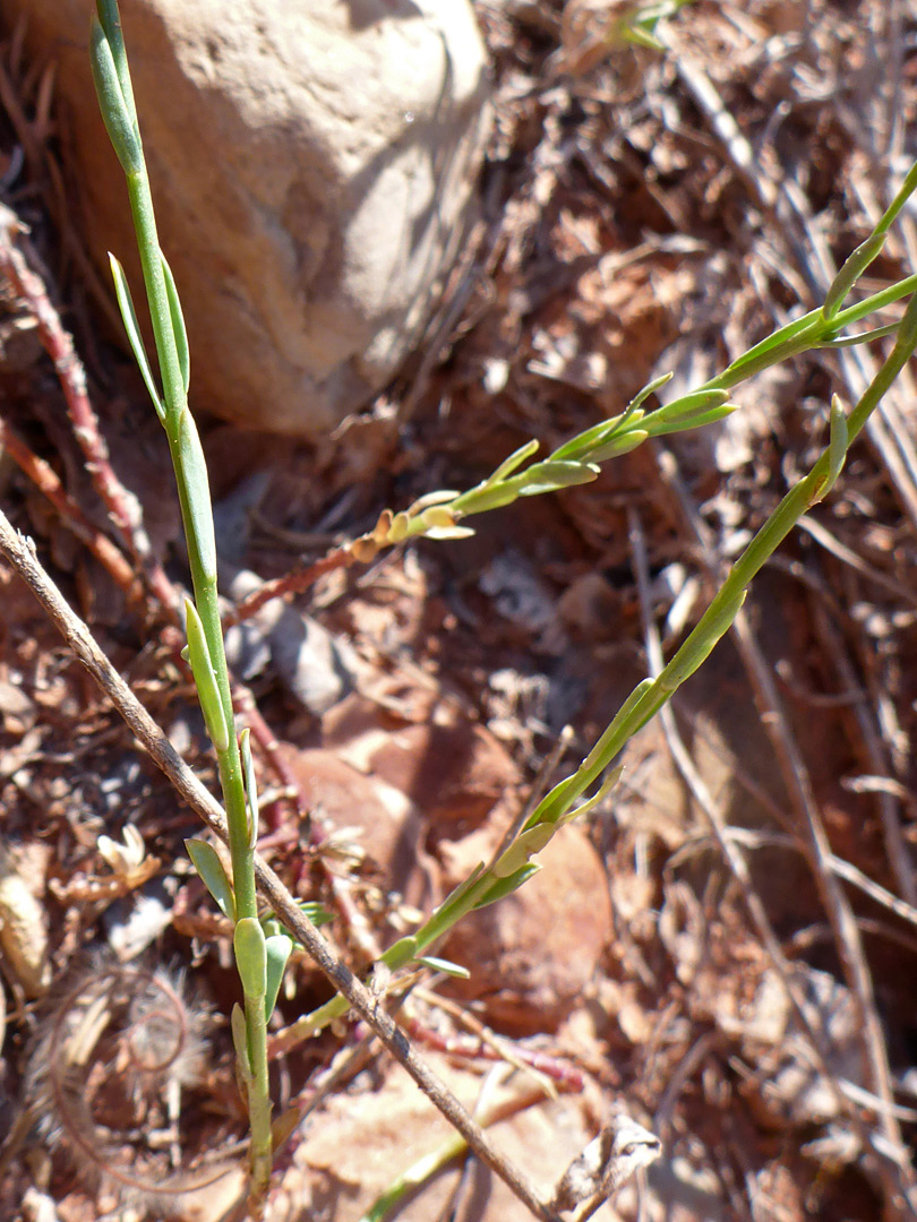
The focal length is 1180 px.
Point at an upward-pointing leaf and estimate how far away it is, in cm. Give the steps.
Location: (135, 333)
Edge pixels: (110, 252), (164, 422)
Apparent size = sqrt((164 - 110)^2 + (422 - 252)^2) = 178 px
True size: about 1.3 cm
Distance = focal length * true size / apparent size = 1180 * 1.3 / 178 = 8.6 cm
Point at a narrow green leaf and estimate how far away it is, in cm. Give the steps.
Location: (197, 497)
Edge pixels: (185, 407), (210, 581)
Apparent size = sqrt((210 - 185)^2 + (581 - 407)^2) = 176 px
True size: about 1.3 cm
Distance = focal length * true size / apparent size = 1180 * 1.3 / 176 = 8.7 cm
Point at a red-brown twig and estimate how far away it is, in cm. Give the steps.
Location: (290, 584)
Edge pixels: (223, 621), (351, 551)
Apparent size = sqrt((351 - 223)^2 + (621 - 551)^2) = 146 px
True size: about 1.5 cm
Distance = focal length * true size / apparent size = 1180 * 1.5 / 146 = 12.1 cm
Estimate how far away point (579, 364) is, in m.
0.163
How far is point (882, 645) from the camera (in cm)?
17.4
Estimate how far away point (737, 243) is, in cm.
17.6
